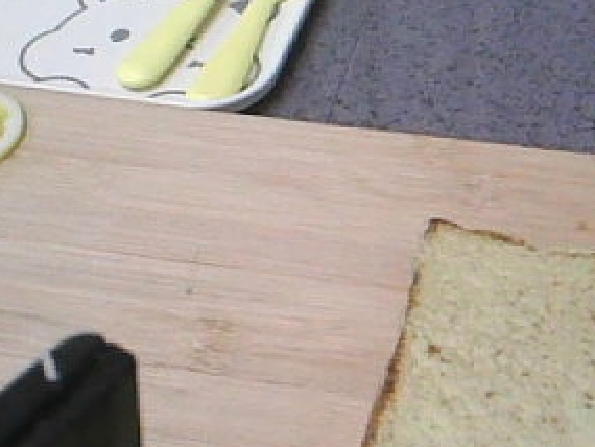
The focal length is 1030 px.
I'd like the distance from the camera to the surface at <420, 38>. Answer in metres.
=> The camera sees the surface at <420, 38> at a depth of 0.501 metres.
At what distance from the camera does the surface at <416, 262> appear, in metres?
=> Relative to the camera, the surface at <416, 262> sits at a depth of 0.356 metres.
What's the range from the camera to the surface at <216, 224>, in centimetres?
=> From the viewpoint of this photo, the surface at <216, 224> is 39.9 centimetres away.
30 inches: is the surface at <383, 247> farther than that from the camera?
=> No.
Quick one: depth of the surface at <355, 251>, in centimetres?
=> The range from the camera to the surface at <355, 251> is 38.4 centimetres.
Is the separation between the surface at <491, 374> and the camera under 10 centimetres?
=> No.
